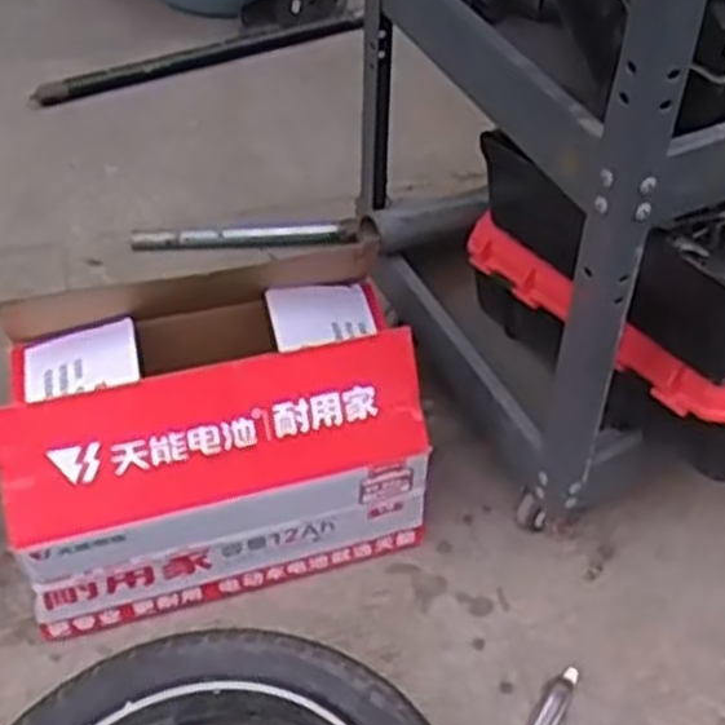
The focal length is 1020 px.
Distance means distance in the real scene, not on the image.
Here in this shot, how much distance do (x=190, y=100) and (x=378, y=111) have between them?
1.747ft

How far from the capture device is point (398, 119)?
4.190 ft

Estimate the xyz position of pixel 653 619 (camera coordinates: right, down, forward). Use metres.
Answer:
(0.253, 0.223, 0.894)

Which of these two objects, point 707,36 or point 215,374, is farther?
point 215,374

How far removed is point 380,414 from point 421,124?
563 millimetres

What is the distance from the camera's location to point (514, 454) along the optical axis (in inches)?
35.32

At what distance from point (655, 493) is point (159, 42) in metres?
1.006

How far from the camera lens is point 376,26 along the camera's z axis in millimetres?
866

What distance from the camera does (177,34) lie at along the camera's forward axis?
153.0 cm

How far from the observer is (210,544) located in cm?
84.8

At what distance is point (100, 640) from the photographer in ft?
2.905

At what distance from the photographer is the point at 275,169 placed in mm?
1331

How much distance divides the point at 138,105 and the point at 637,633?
36.49 inches

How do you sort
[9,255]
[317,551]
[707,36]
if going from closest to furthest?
[707,36], [317,551], [9,255]

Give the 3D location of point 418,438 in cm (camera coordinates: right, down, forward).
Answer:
(4.6, 6.2, 84.4)

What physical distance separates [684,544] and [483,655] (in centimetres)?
21.9

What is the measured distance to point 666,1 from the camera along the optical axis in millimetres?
530

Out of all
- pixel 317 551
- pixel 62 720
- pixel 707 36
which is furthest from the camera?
pixel 317 551

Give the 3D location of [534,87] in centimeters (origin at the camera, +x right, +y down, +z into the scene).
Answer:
(11.5, -18.5, 66.6)

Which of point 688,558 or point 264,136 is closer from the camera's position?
point 688,558

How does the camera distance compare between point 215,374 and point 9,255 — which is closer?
point 215,374

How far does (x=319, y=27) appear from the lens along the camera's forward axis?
1.492 meters

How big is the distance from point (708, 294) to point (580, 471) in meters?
0.213
